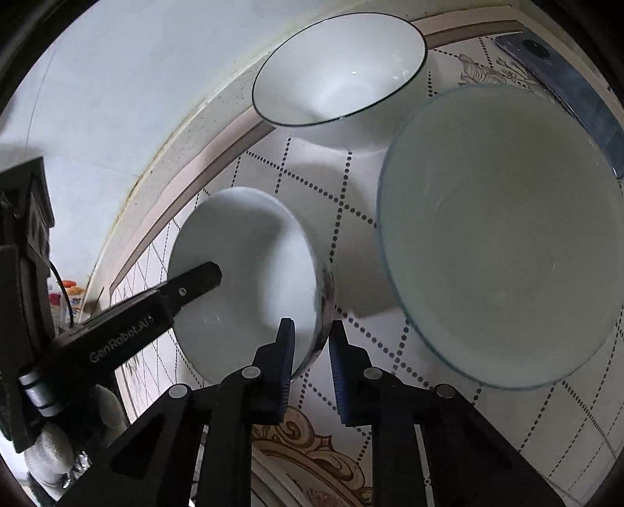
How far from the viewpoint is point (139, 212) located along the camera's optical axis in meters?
0.280

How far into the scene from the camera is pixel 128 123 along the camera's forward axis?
164mm

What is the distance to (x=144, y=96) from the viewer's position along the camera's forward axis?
0.485 feet

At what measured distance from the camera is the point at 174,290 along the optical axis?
0.124 meters

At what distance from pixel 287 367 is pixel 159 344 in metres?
0.240

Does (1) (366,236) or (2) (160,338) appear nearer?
(1) (366,236)

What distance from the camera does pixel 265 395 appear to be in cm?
6.8

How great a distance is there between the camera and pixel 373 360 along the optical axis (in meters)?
0.127

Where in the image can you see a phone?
[565, 78]

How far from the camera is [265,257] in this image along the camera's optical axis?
0.154 m

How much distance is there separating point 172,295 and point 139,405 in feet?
1.173

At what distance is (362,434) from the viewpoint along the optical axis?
12.4 centimetres

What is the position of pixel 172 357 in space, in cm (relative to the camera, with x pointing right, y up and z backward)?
(-15.2, -10.4, -22.1)

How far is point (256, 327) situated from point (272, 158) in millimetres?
125

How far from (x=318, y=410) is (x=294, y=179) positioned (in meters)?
0.160

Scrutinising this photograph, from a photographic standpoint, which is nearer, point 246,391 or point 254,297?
point 246,391

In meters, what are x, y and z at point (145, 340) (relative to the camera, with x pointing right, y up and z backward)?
(-0.088, -0.041, -0.102)

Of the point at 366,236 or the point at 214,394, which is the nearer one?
the point at 214,394
